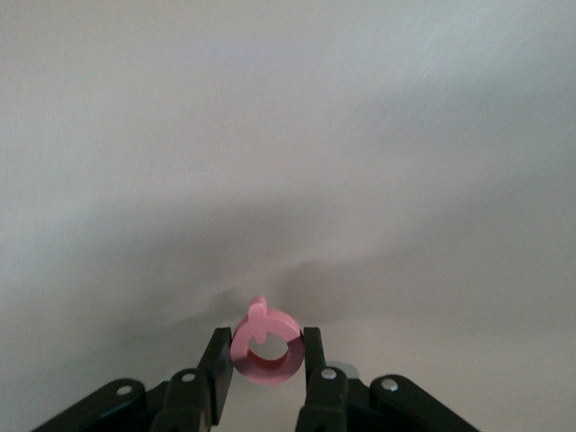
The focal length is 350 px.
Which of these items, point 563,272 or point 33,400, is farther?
point 33,400

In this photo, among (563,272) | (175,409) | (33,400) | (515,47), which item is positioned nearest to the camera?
(175,409)

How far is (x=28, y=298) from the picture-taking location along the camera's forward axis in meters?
0.205

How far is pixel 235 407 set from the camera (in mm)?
217

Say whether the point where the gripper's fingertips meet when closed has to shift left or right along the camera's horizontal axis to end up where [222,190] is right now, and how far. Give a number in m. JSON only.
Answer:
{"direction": "left", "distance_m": 0.026}

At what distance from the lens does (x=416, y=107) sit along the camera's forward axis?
18.2cm

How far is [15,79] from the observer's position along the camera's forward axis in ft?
0.597

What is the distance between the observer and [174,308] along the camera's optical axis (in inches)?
8.06

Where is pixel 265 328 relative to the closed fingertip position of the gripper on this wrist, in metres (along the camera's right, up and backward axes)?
(0.001, 0.014, 0.019)

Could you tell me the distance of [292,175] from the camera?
189 millimetres

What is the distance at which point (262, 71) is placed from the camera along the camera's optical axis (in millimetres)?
179

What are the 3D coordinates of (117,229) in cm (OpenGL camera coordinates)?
(-9.8, -0.7, -19.7)

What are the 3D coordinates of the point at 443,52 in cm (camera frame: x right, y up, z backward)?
(7.8, 8.4, -17.6)

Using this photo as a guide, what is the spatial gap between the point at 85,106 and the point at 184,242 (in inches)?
3.53

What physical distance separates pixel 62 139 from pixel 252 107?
0.345 ft

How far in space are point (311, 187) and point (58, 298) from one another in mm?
164

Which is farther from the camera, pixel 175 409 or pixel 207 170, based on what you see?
pixel 207 170

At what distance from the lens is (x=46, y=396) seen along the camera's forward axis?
0.218 m

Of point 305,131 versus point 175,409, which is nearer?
point 175,409

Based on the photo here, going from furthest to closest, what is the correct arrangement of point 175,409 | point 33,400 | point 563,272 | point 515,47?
point 33,400
point 563,272
point 515,47
point 175,409

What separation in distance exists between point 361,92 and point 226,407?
0.665ft

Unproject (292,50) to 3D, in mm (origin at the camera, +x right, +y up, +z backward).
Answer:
(1, 85, -177)

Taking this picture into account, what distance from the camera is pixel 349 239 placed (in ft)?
0.642

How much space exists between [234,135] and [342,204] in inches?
2.73

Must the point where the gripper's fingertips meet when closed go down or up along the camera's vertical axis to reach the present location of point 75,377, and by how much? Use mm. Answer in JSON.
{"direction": "down", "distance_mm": 40}

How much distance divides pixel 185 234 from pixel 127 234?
34mm

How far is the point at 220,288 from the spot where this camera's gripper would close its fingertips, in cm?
5.2
